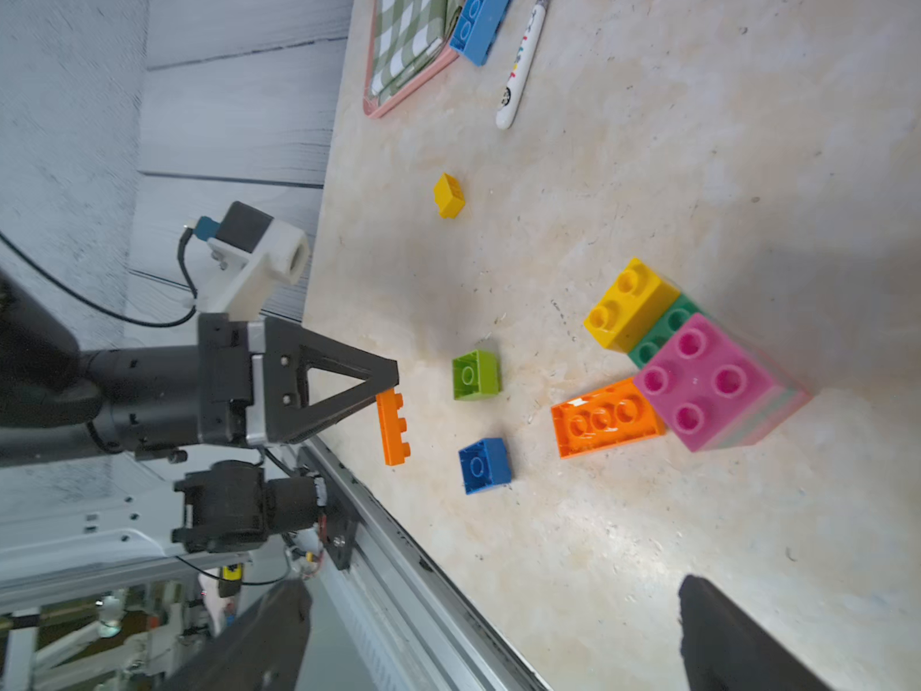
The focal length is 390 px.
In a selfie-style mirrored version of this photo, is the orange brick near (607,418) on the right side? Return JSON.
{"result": "no"}
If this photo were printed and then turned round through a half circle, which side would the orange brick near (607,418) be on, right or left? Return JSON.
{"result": "left"}
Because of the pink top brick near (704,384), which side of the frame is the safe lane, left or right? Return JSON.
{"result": "left"}
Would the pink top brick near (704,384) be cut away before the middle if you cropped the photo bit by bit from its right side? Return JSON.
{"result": "yes"}
